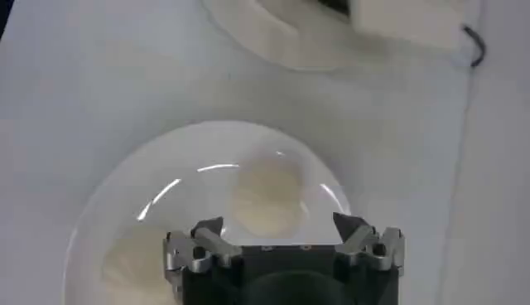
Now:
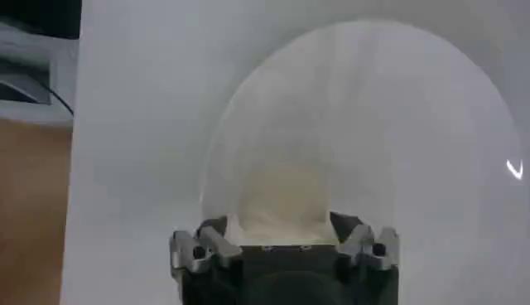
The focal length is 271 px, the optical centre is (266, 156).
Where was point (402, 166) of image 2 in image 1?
[262, 236]
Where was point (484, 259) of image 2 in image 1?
out of view
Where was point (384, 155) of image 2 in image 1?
[247, 226]
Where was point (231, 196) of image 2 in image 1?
[101, 251]
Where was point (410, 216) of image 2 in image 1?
hidden
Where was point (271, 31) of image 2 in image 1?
[163, 115]
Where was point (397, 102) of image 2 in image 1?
[261, 184]
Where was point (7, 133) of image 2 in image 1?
out of view
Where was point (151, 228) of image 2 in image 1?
[17, 274]
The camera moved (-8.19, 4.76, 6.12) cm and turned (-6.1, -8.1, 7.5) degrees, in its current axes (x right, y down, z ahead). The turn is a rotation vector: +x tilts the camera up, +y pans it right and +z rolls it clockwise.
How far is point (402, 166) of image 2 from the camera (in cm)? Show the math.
In image 1: (262, 236)
Lens distortion: small
Without the rotation = (262, 236) rotated by (6.1, 8.1, -7.5) degrees = (309, 204)
Disparity in x = 309 - 402 = -93 px
Pixels from centre = 309 - 266 = 43 px
Depth = (focal length · move right - pixels from centre · move ahead) / disparity = (271 · (-8.19) - 43 · 6.12) / (-93) = (-2219.49 - 263.16) / (-93) = -2482.65 / (-93) = 26.7 cm
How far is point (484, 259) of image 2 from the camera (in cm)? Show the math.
In image 1: out of view, so can't triangulate
Depth by eye ≈ 27.5 cm
